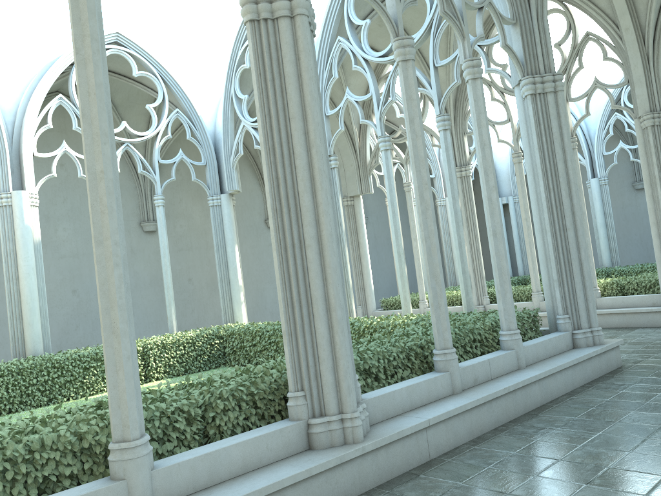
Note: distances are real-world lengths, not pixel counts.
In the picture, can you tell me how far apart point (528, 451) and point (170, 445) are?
2.94 metres

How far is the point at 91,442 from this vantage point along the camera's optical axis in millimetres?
3761

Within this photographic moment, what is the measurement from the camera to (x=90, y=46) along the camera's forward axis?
3.69m

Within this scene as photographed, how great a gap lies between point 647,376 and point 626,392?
87 cm

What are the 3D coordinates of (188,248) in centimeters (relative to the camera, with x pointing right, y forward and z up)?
(-450, 1809, -1)

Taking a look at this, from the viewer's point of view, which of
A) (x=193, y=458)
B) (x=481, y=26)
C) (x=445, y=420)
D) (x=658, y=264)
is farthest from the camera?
(x=658, y=264)

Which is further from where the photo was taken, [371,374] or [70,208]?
[70,208]

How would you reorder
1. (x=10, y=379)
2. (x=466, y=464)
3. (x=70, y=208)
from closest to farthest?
(x=466, y=464) → (x=10, y=379) → (x=70, y=208)

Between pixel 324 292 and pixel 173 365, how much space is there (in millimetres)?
8105

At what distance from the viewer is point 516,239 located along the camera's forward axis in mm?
22360

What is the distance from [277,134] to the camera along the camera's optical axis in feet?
15.2

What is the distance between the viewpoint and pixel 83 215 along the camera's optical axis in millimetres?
16032

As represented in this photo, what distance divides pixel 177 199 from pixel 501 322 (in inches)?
528

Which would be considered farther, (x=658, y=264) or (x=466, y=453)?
(x=658, y=264)

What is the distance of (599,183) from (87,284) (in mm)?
16992

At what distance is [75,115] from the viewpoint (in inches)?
475

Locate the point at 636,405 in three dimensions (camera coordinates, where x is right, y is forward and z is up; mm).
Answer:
(3115, 5821, -1598)

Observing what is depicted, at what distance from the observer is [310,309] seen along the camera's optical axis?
4.56 meters

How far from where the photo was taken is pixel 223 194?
14.0 metres

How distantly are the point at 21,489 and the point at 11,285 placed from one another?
8464mm

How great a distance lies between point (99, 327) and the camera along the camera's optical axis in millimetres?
15939

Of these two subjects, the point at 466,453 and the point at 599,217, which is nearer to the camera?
the point at 466,453

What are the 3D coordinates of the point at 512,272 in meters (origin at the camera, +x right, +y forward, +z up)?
(7.31, 23.02, -1.00)
